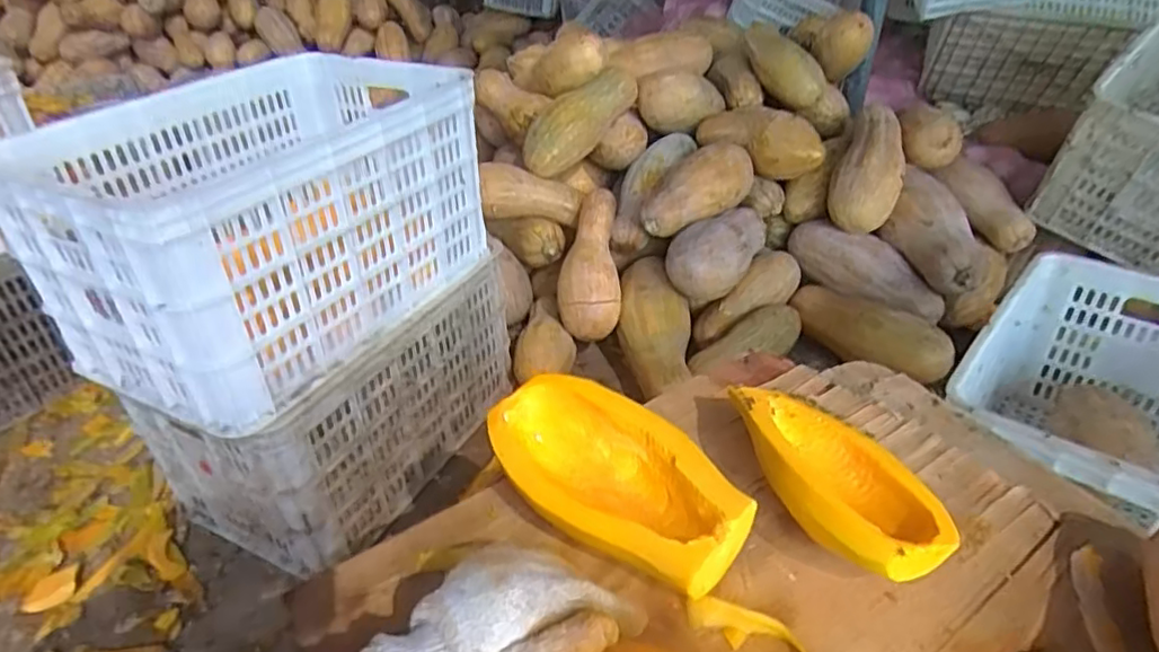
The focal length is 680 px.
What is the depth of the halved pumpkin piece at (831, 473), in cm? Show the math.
Edges: (731, 387), (922, 577)
True size: about 22.8 cm
Apparent size = sqrt((922 - 731)^2 + (577 - 387)^2) = 269 px
Distance = focal length * true size / apparent size = 680 * 22.8 / 269 = 57.6 cm
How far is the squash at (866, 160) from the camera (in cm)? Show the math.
Edges: (895, 113), (842, 230)
True size: about 25.8 cm
Apparent size = sqrt((895 - 842)^2 + (230 - 113)^2) = 128 px
Distance = focal length * true size / apparent size = 680 * 25.8 / 128 = 137.1 cm
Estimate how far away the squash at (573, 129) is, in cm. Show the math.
Edges: (626, 71), (528, 170)
True size: about 29.6 cm
Apparent size = sqrt((626 - 528)^2 + (170 - 71)^2) = 139 px
Distance = focal length * true size / apparent size = 680 * 29.6 / 139 = 144.8 cm
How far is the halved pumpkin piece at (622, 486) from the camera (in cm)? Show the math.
Edges: (494, 406), (741, 550)
True size: about 23.8 cm
Apparent size = sqrt((741 - 494)^2 + (550 - 406)^2) = 286 px
Distance = focal length * true size / apparent size = 680 * 23.8 / 286 = 56.6 cm
